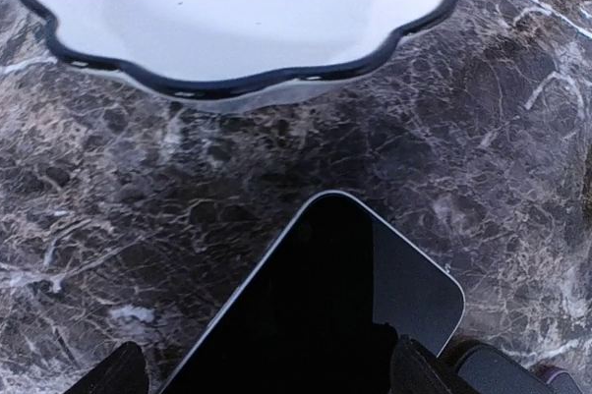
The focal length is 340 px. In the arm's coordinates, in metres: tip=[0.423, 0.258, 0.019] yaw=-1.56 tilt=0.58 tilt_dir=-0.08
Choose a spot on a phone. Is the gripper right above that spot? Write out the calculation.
Phone: pixel (293, 354)
Spot straight below the gripper: (268, 357)
Gap right in the image ≈ 0.008 m
Gap up in the image ≈ 0.001 m
Image right, in the arm's axes = (cos(yaw), sin(yaw)) = (cos(-1.56), sin(-1.56)) = (0.011, -1.000)
Image up, in the arm's axes = (-sin(yaw), cos(yaw)) = (1.000, 0.011)
Move = gap right × image right + gap up × image up = 0.008 × (0.011, -1.000) + 0.001 × (1.000, 0.011) = (0.001, -0.008) m
New position = tip + move = (0.423, 0.258) + (0.001, -0.008) = (0.424, 0.250) m
Length of the move = √(0.001² + (-0.008)²) = 0.008 m
Lined up (within 0.02 m)? 0.008 < 0.02, so yes
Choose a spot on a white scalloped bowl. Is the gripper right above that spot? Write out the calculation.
White scalloped bowl: pixel (208, 29)
Spot straight below the gripper: (268, 357)
Gap right in the image ≈ -0.019 m
Gap up in the image ≈ 0.108 m
Image right, in the arm's axes = (cos(yaw), sin(yaw)) = (cos(-1.56), sin(-1.56)) = (0.011, -1.000)
Image up, in the arm's axes = (-sin(yaw), cos(yaw)) = (1.000, 0.011)
Move = gap right × image right + gap up × image up = -0.019 × (0.011, -1.000) + 0.108 × (1.000, 0.011) = (0.108, 0.020) m
New position = tip + move = (0.423, 0.258) + (0.108, 0.020) = (0.531, 0.278) m
Length of the move = √(0.108² + 0.020²) = 0.110 m
Lined up (within 0.02 m)? 0.110 ≥ 0.02, so no
